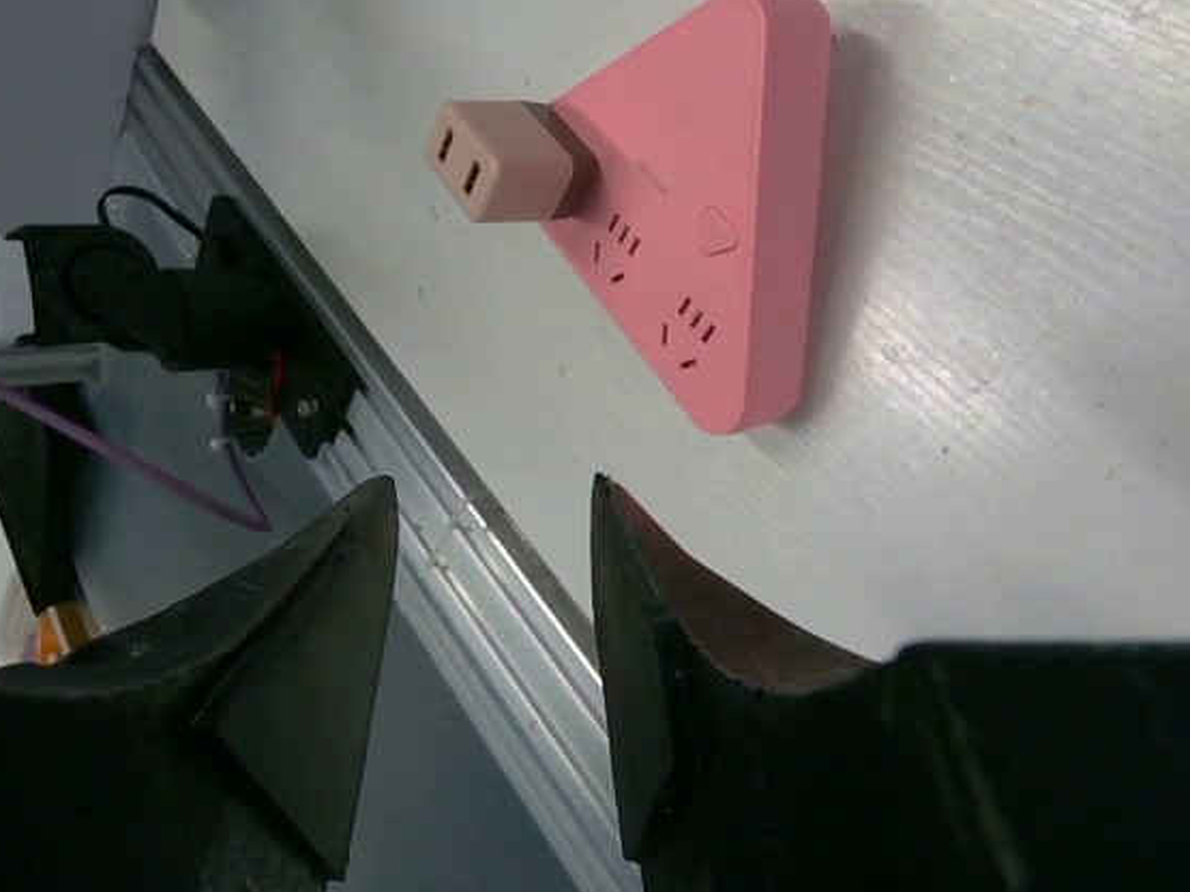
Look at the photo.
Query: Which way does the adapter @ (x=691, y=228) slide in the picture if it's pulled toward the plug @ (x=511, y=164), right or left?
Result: left
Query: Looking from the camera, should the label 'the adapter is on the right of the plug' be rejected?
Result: no
